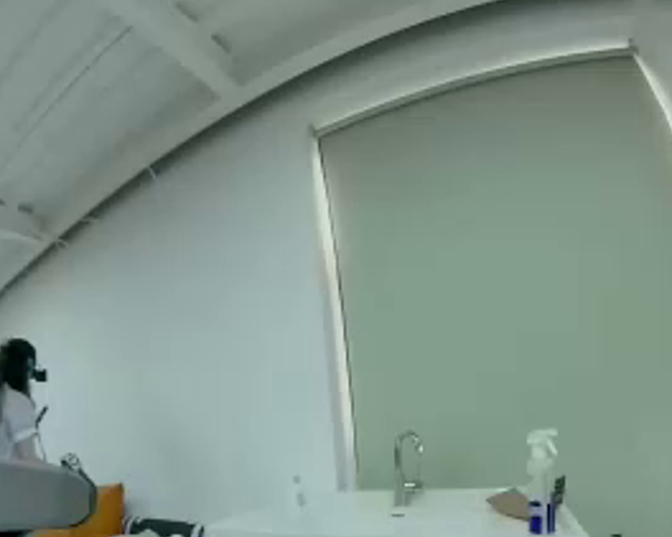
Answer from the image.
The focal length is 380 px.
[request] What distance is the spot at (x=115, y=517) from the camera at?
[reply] 1.54 m.
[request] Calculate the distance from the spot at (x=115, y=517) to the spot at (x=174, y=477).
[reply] roughly 0.49 m
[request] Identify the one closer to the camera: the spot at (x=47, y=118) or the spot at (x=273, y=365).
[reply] The spot at (x=273, y=365), by the look of it.
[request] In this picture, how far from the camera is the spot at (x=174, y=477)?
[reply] The depth is 1.60 m.
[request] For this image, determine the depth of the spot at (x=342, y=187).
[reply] It's about 1.98 m away.
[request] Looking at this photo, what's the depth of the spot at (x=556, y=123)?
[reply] Approximately 1.70 m.
